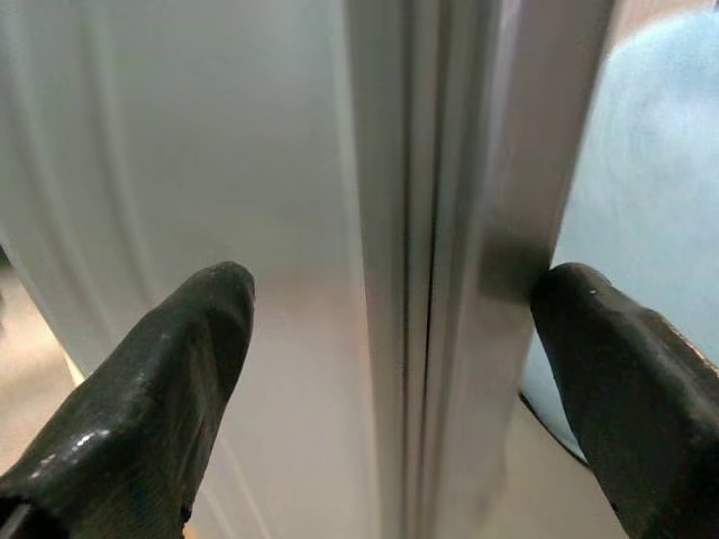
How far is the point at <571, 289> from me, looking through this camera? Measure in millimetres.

Its depth is about 88 millimetres.

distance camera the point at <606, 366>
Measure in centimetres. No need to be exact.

Somewhere near 7 centimetres.

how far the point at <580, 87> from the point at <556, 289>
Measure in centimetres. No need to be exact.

Somewhere around 4 centimetres.

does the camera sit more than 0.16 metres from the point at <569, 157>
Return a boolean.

False

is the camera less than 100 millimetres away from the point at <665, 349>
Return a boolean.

True

